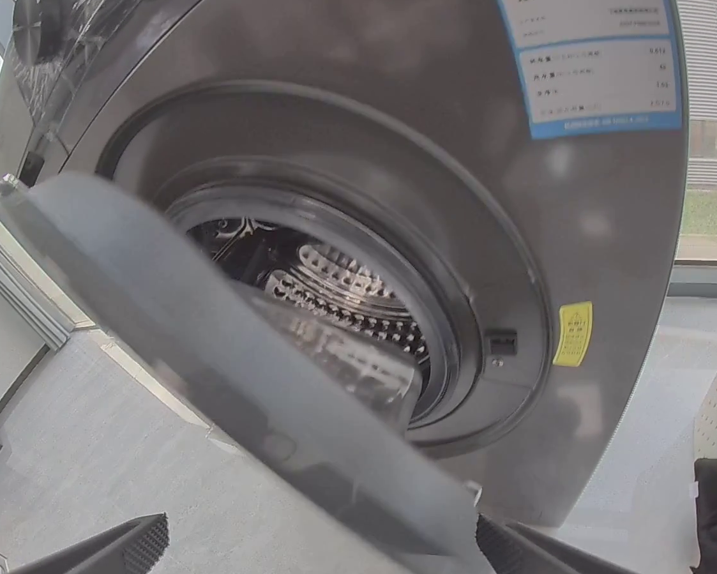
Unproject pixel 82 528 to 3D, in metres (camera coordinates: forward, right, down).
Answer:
(0.692, -0.939, 0.796)

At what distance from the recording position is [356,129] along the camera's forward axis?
154mm

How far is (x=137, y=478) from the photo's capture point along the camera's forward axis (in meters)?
0.810

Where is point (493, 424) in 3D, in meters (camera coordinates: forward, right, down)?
(0.280, 0.128, 0.122)

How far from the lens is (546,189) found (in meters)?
0.141

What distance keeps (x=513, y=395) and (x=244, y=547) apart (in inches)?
26.73

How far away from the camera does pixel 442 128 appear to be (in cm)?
14.0

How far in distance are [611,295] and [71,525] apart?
5.051 ft

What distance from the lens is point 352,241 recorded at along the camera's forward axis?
205mm

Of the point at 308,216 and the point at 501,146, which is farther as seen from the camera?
the point at 308,216

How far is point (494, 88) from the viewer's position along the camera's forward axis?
0.122 m

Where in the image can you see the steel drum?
(326,294)

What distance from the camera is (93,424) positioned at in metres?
1.155

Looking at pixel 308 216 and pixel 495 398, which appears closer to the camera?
pixel 308 216

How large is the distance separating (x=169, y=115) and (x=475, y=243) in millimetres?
188

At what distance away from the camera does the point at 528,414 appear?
24.8 cm

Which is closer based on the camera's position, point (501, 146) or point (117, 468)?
point (501, 146)

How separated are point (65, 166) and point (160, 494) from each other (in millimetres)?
941
